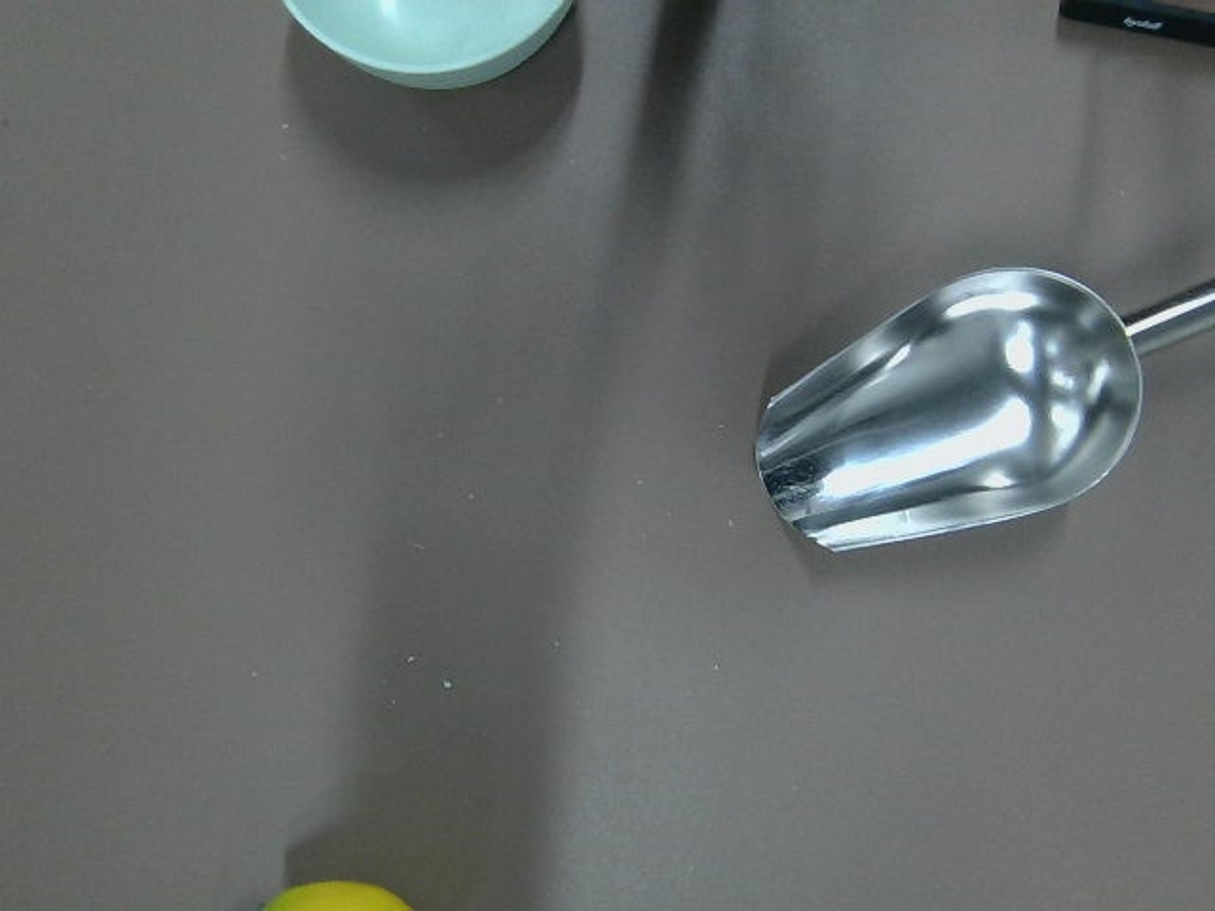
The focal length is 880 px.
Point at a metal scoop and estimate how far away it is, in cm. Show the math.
Pixel: (984, 407)
Edges: (964, 278), (1018, 515)
Apparent size = sqrt((1018 - 964)**2 + (515 - 278)**2) = 243 px
True size ~ 9.6 cm
Depth = focal length * true size / apparent size = 880 * 9.6 / 243 = 34.8 cm
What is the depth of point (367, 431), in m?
0.39
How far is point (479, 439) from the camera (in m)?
0.39
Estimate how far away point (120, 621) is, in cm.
39.1
